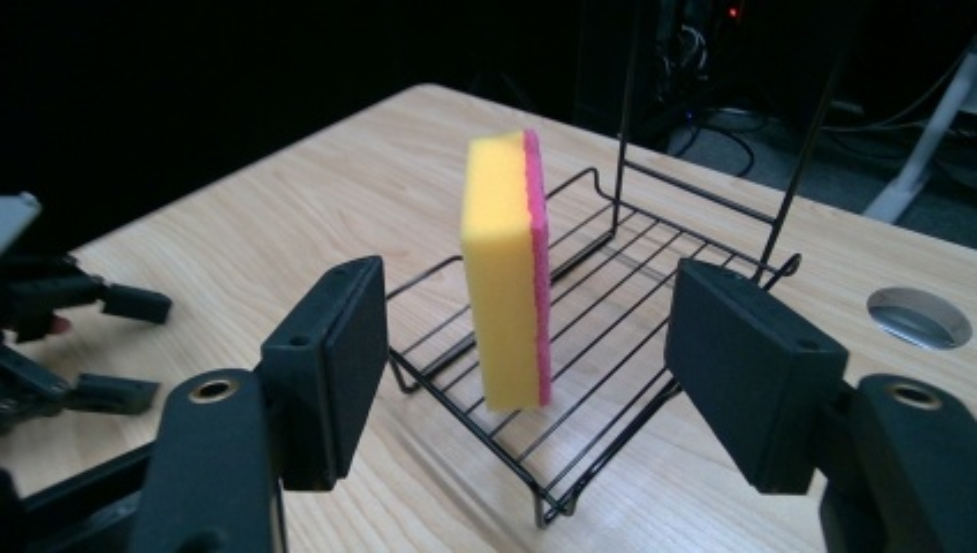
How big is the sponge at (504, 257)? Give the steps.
Real size ≈ 12.1 cm
Edges: (500, 138), (511, 409)
Size in pixels = √((511 - 500)² + (409 - 138)²) = 271 px
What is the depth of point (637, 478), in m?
0.244
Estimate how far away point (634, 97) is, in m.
1.432
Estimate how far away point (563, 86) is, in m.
1.522
